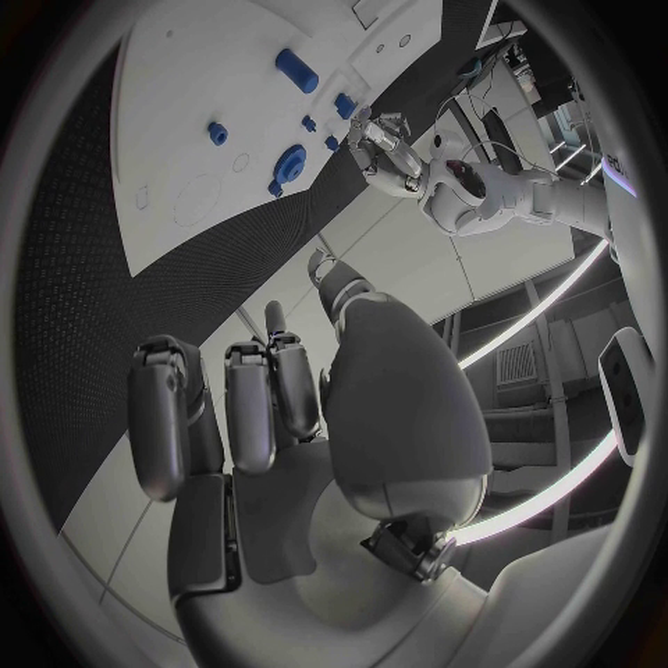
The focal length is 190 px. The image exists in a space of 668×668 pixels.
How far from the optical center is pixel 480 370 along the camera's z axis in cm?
240.2

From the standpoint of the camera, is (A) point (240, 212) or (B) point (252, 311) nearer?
(A) point (240, 212)

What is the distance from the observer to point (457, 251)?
126.1cm

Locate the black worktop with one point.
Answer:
(106, 263)

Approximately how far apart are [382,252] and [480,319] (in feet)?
7.895

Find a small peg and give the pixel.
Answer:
(217, 135)

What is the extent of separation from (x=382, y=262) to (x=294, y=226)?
1.149 m

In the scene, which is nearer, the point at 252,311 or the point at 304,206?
the point at 304,206

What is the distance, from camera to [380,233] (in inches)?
58.64

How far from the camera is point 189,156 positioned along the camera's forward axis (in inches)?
4.42

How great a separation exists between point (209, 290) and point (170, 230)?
266 mm

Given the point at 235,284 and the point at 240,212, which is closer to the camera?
the point at 240,212

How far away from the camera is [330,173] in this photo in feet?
1.470

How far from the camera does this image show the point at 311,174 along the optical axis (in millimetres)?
361

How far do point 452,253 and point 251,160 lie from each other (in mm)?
1603

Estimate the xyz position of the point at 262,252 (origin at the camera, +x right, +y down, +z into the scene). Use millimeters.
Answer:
(-206, -202, 548)

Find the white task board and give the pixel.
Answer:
(209,85)

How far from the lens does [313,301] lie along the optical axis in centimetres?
152.8

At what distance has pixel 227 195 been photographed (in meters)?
0.203

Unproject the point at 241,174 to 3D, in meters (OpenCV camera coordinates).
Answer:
(-0.111, -0.162, 0.193)

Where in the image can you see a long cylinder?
(295, 71)
